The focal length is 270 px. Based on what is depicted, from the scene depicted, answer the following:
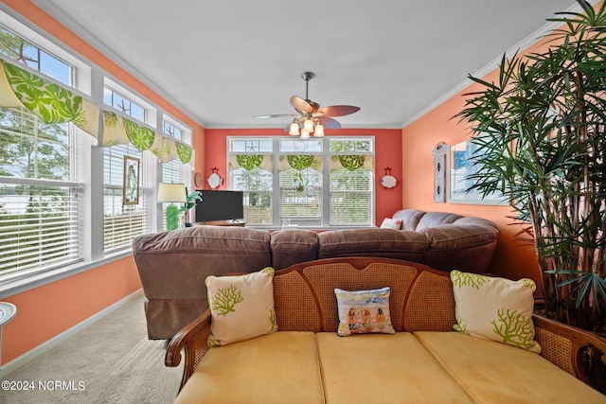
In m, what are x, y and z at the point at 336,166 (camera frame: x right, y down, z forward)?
(0.70, -0.73, 5.63)

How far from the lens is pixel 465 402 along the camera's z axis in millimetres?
1118

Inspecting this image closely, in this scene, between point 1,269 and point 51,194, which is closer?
point 1,269

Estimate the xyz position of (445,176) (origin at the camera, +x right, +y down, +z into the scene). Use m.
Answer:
(2.09, -0.37, 3.97)

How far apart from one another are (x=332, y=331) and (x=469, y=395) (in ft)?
2.46

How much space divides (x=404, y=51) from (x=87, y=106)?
309 centimetres

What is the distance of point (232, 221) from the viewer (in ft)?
15.9

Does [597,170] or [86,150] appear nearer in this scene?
[597,170]

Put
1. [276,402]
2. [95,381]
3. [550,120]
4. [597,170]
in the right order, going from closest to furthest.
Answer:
[276,402] → [597,170] → [95,381] → [550,120]

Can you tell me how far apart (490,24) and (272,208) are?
438 centimetres

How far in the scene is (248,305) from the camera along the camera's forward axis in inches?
61.6

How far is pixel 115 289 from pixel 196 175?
266cm

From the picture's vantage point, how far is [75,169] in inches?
100

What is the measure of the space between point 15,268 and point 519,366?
10.8 feet

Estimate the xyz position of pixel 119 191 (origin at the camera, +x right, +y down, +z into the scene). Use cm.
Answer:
(-212, -12, 313)

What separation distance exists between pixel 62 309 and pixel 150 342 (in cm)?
78

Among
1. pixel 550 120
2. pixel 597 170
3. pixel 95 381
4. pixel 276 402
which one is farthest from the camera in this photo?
pixel 550 120

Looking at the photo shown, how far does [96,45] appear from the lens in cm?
259

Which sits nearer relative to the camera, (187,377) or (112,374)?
(187,377)

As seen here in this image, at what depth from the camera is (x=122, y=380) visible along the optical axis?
1.82 m

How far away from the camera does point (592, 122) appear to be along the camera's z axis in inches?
53.9

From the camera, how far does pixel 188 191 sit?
4.98 metres

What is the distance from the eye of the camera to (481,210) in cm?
323
